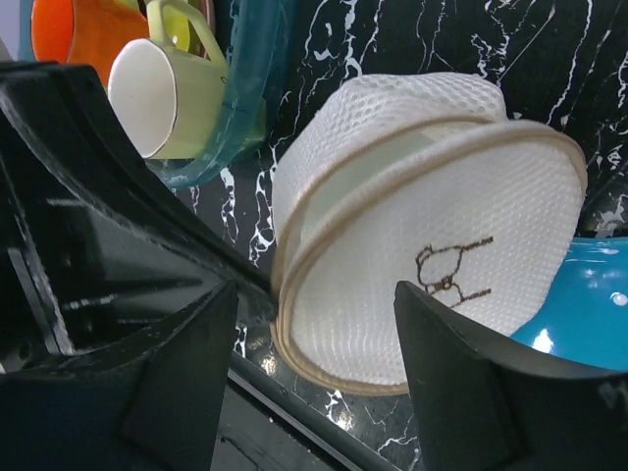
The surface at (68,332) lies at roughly fourteen centimetres from the camera.
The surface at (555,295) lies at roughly twenty-four centimetres from the camera.
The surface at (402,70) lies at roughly twenty-eight centimetres from the camera.
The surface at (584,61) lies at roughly twenty-two centimetres from the camera.
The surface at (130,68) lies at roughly twenty-eight centimetres from the camera.
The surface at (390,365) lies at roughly twenty centimetres from the camera.
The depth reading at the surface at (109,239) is fourteen centimetres.
